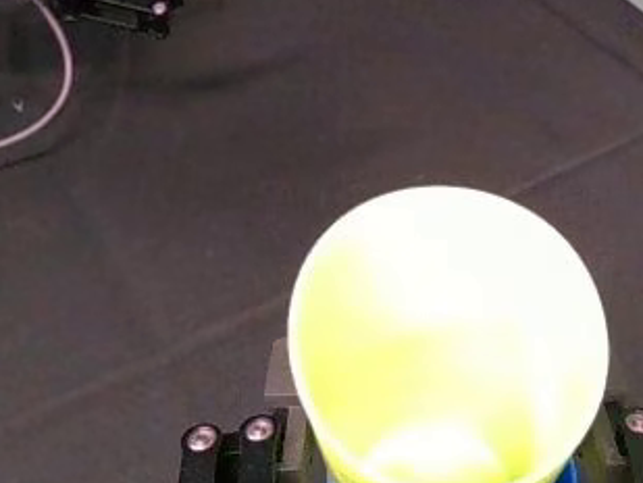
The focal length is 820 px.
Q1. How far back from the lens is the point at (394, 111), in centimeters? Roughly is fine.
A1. Approximately 44 cm

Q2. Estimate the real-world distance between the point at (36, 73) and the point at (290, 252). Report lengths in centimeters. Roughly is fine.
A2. Approximately 19 cm

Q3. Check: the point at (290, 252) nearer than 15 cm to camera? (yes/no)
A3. No

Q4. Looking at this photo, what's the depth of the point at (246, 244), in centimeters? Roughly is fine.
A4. Approximately 38 cm

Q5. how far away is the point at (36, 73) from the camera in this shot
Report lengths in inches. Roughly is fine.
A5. Approximately 18 in

